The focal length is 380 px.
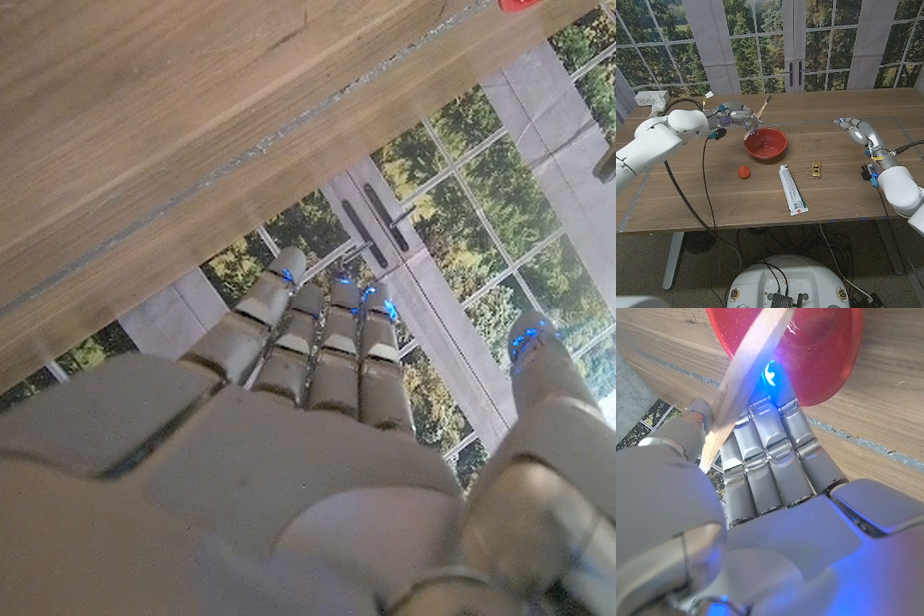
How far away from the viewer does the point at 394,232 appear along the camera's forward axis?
25.66 inches

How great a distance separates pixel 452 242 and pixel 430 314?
12.4 cm

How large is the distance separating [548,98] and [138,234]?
67.8cm

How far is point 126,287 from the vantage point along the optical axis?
574 mm

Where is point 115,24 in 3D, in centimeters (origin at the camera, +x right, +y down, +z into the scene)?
(-8.8, -12.5, 21.5)

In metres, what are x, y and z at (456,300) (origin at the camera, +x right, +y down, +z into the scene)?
(0.265, -0.013, 0.645)

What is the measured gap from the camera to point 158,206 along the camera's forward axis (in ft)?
1.35

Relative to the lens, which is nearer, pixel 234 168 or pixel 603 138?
pixel 234 168

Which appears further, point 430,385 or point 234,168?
point 430,385

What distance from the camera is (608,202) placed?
605 mm

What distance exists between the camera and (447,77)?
52.1cm

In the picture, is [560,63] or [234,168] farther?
[560,63]

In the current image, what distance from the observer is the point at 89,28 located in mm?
210

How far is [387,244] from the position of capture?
0.65 m

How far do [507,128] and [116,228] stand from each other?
610mm

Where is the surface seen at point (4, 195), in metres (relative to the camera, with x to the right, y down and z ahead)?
(-0.182, -0.064, 0.290)

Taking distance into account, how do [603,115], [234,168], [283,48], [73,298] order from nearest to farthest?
[283,48] → [234,168] → [73,298] → [603,115]

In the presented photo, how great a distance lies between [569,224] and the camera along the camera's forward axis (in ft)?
2.02

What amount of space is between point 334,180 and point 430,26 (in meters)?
0.31

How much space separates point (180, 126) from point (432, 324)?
483mm

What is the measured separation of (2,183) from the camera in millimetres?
279

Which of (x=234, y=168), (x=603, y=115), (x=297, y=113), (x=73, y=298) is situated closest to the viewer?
(x=297, y=113)

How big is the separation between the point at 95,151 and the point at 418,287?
49.1 centimetres
